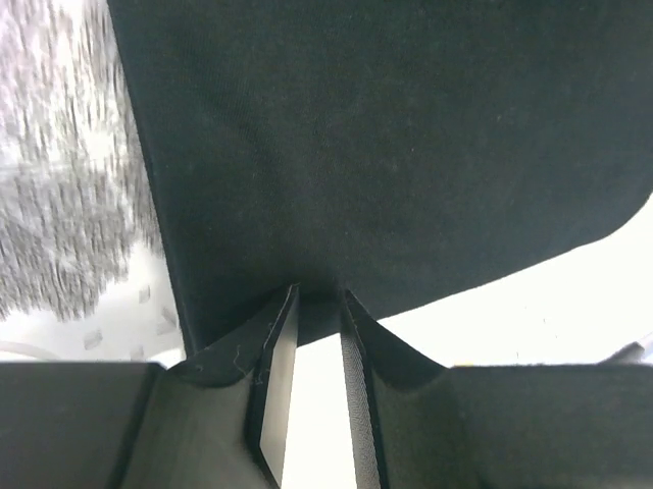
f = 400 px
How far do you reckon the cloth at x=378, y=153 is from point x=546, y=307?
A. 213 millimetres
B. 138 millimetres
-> A
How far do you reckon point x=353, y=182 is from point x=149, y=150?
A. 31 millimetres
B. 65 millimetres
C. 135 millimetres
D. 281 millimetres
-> B
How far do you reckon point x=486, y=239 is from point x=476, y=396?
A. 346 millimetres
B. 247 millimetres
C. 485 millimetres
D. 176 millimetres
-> D
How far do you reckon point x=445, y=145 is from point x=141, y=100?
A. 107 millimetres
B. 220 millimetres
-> A
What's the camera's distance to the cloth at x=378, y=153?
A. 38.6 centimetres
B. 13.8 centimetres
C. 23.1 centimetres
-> B
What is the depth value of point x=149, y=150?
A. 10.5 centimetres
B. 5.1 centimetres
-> A
